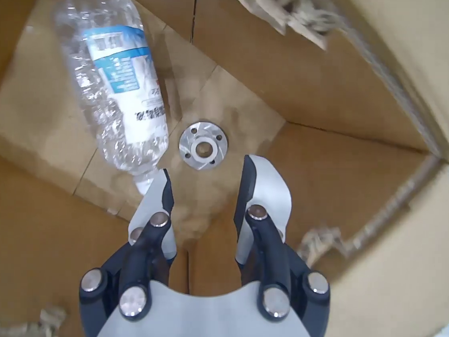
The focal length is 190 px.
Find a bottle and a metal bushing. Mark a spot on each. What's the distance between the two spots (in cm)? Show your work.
Bottle: pixel (98, 24), depth ≈ 14.4 cm
Metal bushing: pixel (203, 143), depth ≈ 23.4 cm
Offset in the image plane ≈ 11.6 cm
Depth offset = 23.4 - 14.4 = 9.0 cm
Total distance = √(offset in the image plane² + depth offset²) = √(11.6² + 9.0²) = 14.7 cm
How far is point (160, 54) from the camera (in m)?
0.200
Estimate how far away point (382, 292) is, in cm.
12.2
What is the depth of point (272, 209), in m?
0.092
